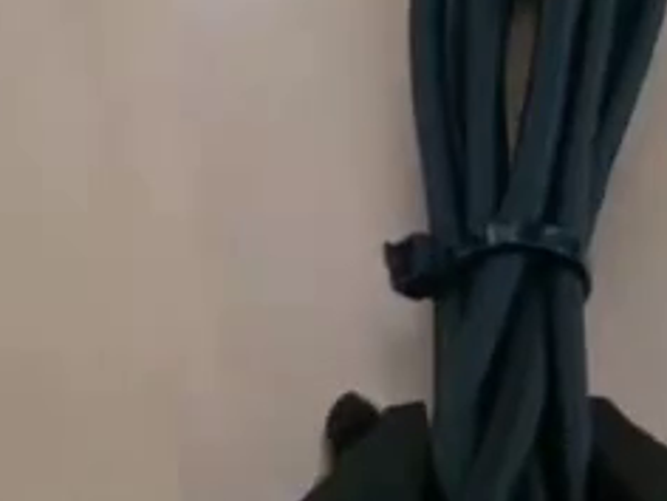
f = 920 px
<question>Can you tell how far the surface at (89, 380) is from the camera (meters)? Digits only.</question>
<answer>0.094</answer>
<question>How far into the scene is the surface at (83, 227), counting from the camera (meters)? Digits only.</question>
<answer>0.101</answer>
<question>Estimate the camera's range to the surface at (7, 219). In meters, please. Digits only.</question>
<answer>0.102</answer>
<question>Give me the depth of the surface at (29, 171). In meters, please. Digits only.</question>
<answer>0.105</answer>
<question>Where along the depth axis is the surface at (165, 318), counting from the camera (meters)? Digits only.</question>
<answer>0.097</answer>
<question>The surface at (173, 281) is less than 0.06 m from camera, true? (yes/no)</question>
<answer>no</answer>
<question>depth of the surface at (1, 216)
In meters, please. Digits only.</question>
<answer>0.102</answer>
